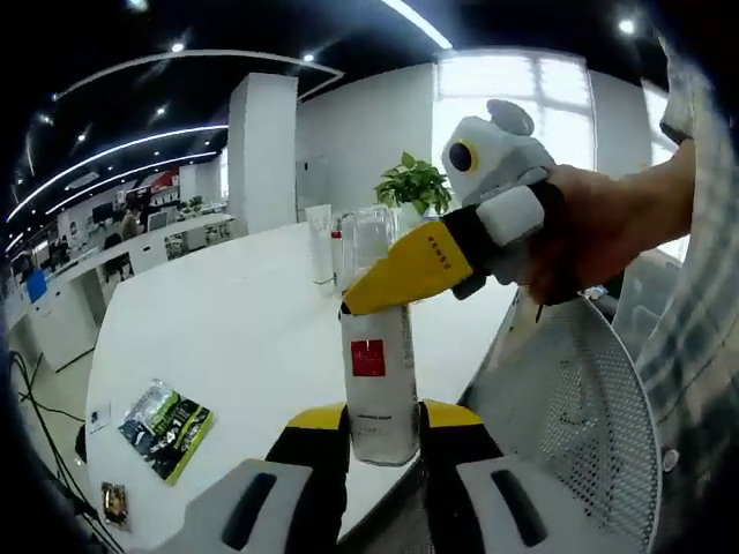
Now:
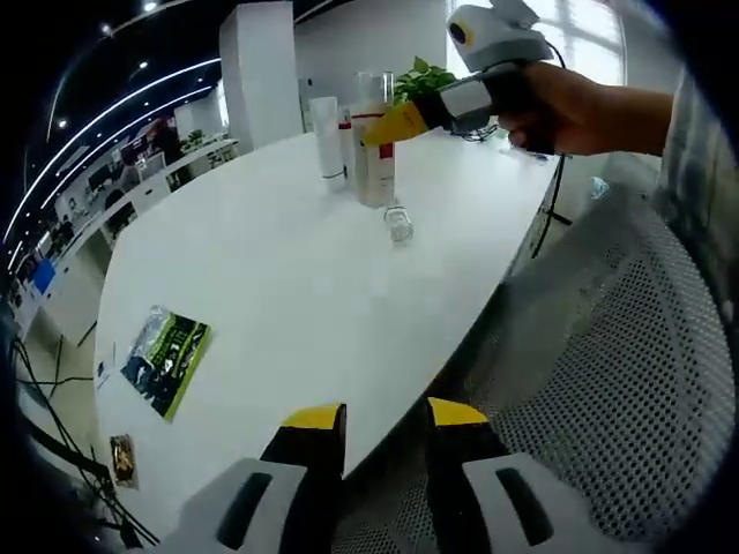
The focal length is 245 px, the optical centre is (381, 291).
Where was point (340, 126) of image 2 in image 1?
[332, 234]
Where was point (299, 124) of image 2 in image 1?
[293, 208]
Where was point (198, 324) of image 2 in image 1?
[200, 408]
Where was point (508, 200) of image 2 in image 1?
[483, 300]
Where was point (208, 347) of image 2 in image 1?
[210, 430]
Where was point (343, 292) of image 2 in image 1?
[332, 396]
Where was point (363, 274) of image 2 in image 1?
hidden
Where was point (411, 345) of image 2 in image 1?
hidden
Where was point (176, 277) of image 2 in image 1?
[175, 355]
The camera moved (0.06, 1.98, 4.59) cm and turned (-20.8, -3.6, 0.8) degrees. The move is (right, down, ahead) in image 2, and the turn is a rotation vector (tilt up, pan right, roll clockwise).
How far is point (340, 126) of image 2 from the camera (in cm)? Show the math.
Match in image 1: (332, 234)
Lens distortion: too large to triangulate
Depth by eye: about 35.7 cm
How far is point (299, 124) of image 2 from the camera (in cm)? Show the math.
Match in image 1: (293, 208)
Lens distortion: too large to triangulate
Depth by eye: about 241.9 cm
